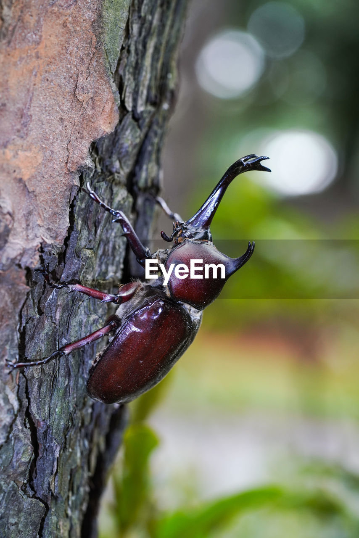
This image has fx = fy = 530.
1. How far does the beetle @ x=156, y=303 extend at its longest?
0.060 m
